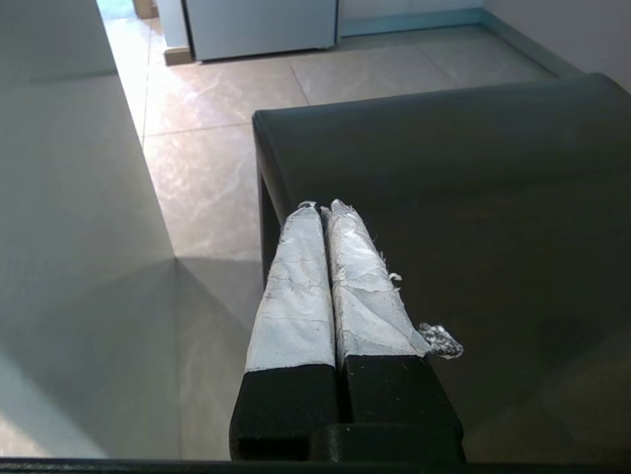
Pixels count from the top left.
* **measured depth of the surface at (420,60):** 190.6 cm
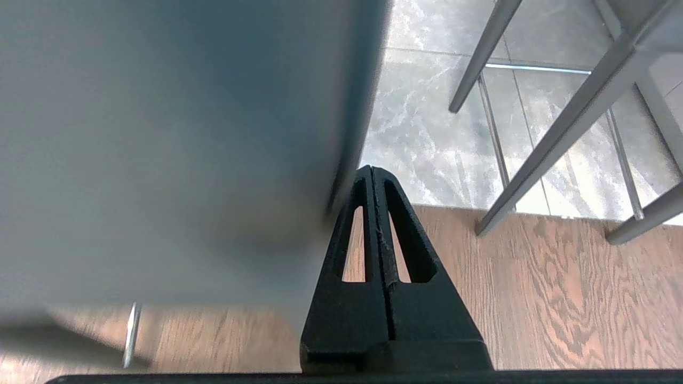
* **measured depth of the surface at (546,352):** 74.9 cm
